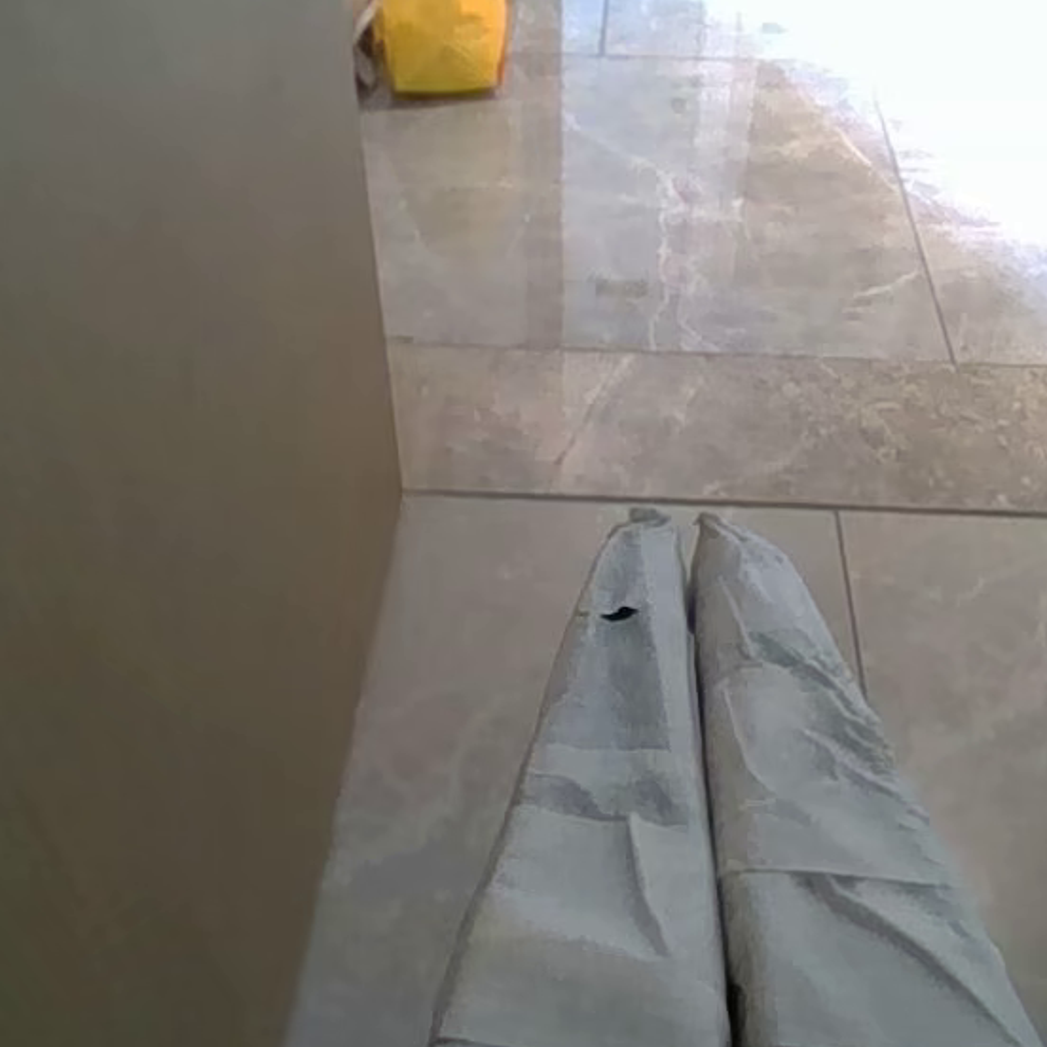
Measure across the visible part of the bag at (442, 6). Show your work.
Real size ≈ 17.8 cm
Endpoints: (380, 6), (507, 6)
Size in pixels = 507 − 380 = 127 px
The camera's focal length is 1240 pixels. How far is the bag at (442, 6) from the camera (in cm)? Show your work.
Distance = focal length × real size / size in pixels = 1240 × 17.8 / 127 = 173.8 cm
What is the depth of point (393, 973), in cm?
81.1
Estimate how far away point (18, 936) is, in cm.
41.5
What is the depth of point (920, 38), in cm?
195.5
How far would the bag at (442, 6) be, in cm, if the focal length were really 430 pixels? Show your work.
Distance = focal length × real size / size in pixels = 430 × 17.8 / 127 = 60.3 cm
